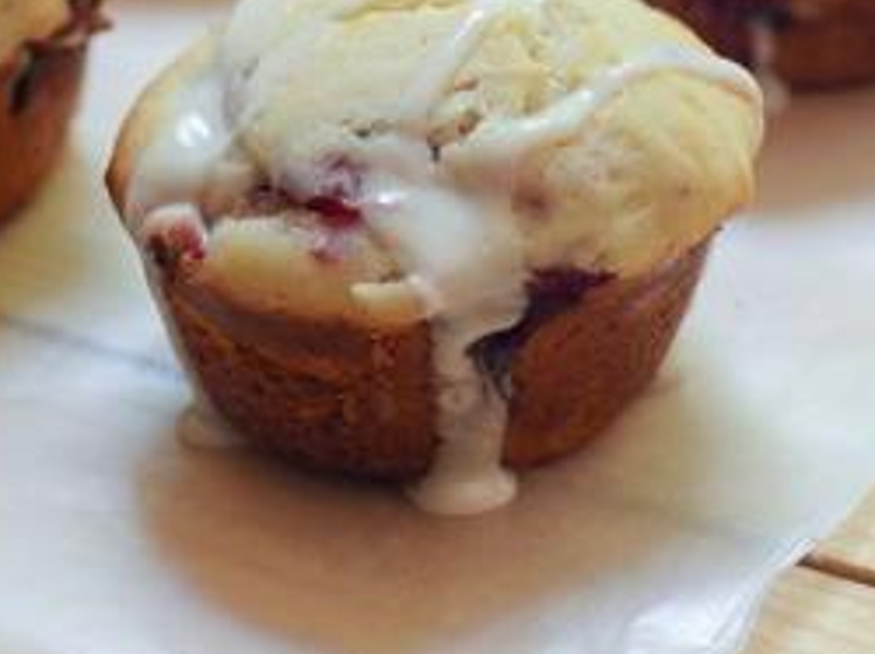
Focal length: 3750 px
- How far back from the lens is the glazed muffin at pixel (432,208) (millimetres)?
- 422 millimetres
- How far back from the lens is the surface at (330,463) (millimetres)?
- 440 millimetres
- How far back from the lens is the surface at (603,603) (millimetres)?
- 426 millimetres
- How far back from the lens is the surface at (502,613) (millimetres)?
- 425 millimetres
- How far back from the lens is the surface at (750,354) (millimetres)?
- 462 millimetres
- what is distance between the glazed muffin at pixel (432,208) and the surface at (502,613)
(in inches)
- 1.8 inches
